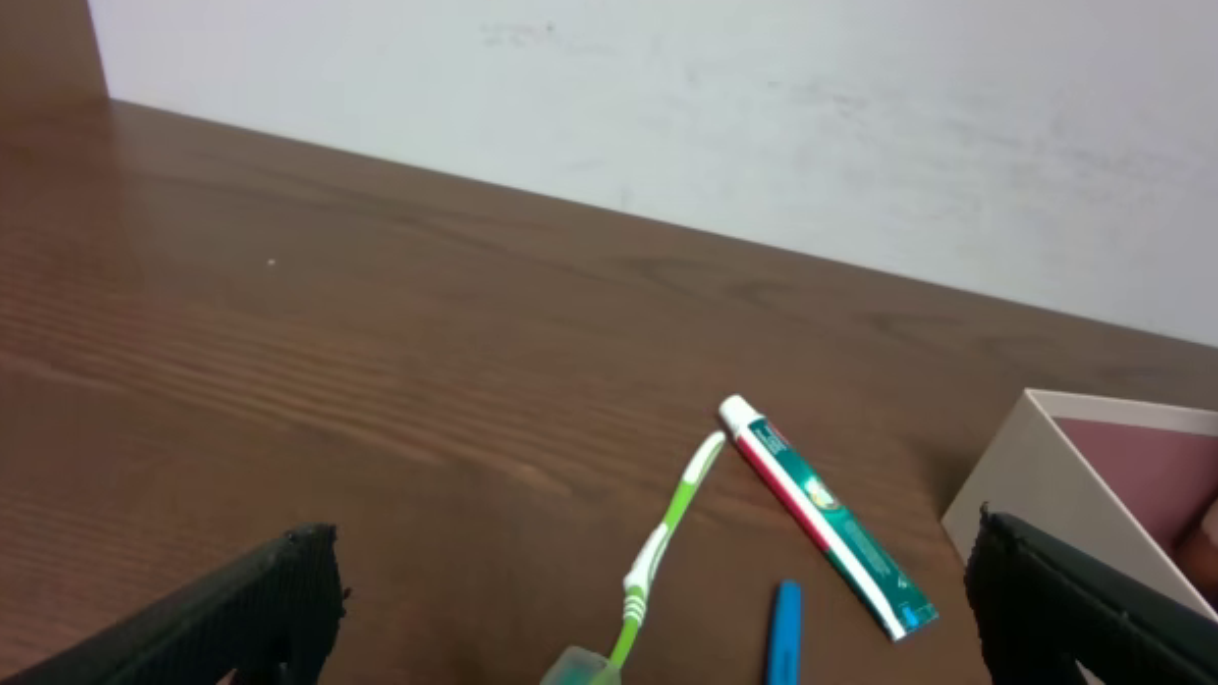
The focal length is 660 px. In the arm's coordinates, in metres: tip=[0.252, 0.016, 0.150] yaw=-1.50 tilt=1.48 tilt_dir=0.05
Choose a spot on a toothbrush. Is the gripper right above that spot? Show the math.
Toothbrush: pixel (640, 580)
Going straight down, the gripper lands: below the picture
Offset right in the picture: about 0.033 m
Offset up in the picture: about 0.116 m
Picture right, in the arm's axes = (cos(yaw), sin(yaw)) = (cos(-1.50), sin(-1.50)) = (0.071, -0.997)
Picture up, in the arm's axes = (-sin(yaw), cos(yaw)) = (0.997, 0.071)
Move = offset right * picture right + offset up * picture up = 0.033 * (0.071, -0.997) + 0.116 * (0.997, 0.071) = (0.118, -0.025) m
Target = tip + move = (0.252, 0.016) + (0.118, -0.025) = (0.370, -0.009) m
Length of the move = sqrt(0.118^2 + (-0.025)^2) = 0.121 m
Lined up (within 0.02 m)? 0.121 >= 0.02, so no
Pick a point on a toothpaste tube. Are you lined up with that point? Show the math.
Toothpaste tube: pixel (884, 586)
Going straight down, the gripper lands: below the picture
Offset right in the picture: about 0.144 m
Offset up in the picture: about 0.126 m
Picture right, in the arm's axes = (cos(yaw), sin(yaw)) = (cos(-1.50), sin(-1.50)) = (0.071, -0.997)
Picture up, in the arm's axes = (-sin(yaw), cos(yaw)) = (0.997, 0.071)
Move = offset right * picture right + offset up * picture up = 0.144 * (0.071, -0.997) + 0.126 * (0.997, 0.071) = (0.136, -0.135) m
Target = tip + move = (0.252, 0.016) + (0.136, -0.135) = (0.388, -0.119) m
Length of the move = sqrt(0.136^2 + (-0.135)^2) = 0.192 m
Lined up (within 0.02 m)? 0.192 >= 0.02, so no
